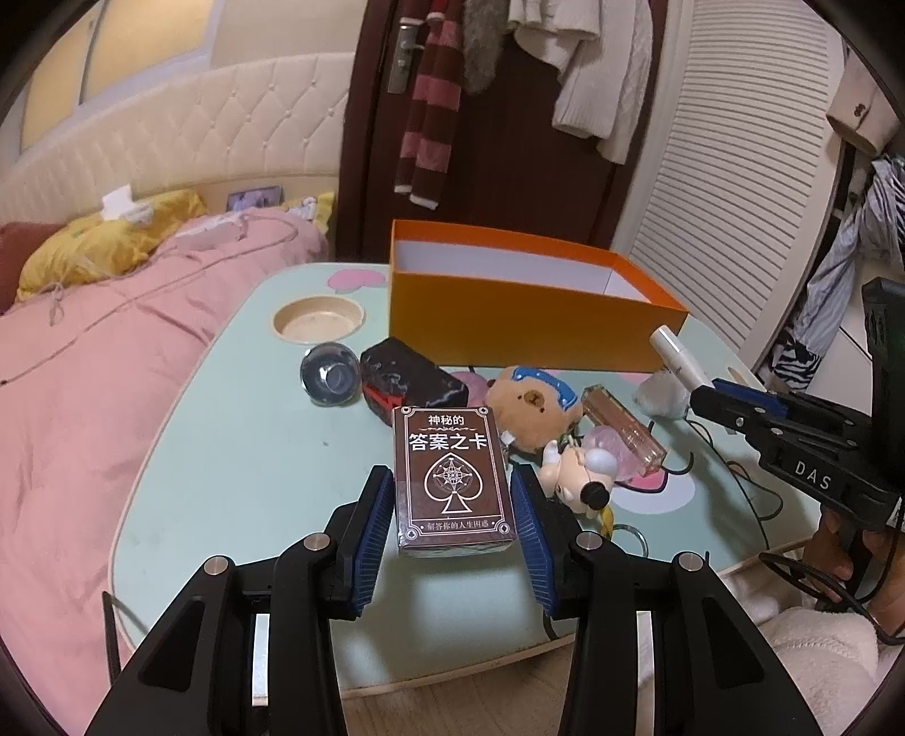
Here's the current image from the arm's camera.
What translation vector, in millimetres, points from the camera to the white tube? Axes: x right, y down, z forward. [136, -17, 179]
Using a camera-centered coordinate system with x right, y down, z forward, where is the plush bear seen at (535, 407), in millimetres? [42, 11, 172]
